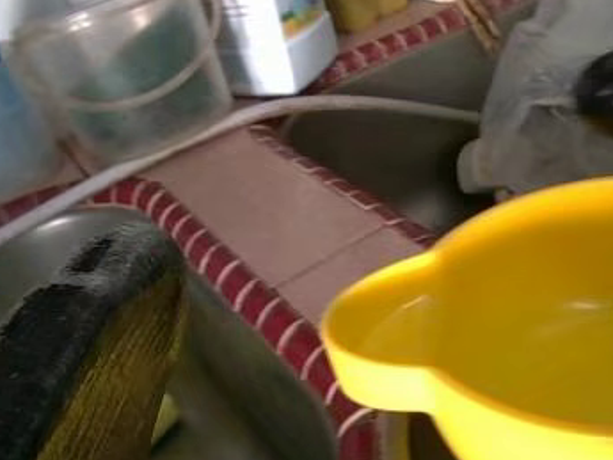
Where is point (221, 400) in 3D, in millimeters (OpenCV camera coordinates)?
(-52, 104, 445)

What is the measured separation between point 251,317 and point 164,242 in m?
0.22

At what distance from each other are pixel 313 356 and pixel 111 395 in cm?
20.9

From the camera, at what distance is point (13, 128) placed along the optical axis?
0.45 meters

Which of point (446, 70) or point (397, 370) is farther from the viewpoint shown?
point (446, 70)

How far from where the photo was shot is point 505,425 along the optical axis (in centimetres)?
15.0

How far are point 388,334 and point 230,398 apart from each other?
0.25m

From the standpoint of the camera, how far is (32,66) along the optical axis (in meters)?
0.41

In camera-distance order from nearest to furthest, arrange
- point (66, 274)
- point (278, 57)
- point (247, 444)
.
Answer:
point (66, 274)
point (247, 444)
point (278, 57)

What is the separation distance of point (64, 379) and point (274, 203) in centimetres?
31.5

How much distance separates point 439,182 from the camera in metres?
0.58

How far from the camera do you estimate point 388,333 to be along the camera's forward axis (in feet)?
0.67

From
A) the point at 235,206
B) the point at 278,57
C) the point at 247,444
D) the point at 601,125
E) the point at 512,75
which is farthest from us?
the point at 512,75

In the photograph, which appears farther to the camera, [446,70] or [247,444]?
[446,70]

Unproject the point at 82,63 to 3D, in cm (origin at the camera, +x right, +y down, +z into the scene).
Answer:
(-12.4, -9.3, 40.2)

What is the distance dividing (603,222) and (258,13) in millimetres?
304

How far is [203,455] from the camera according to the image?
1.484 ft

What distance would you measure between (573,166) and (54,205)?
1.146 feet

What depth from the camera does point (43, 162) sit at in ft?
1.51

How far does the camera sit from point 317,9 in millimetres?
493

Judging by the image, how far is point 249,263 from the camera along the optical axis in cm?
34.0

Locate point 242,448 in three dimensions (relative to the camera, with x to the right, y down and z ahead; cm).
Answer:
(-3.7, 12.9, 43.0)

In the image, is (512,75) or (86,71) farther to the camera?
(512,75)
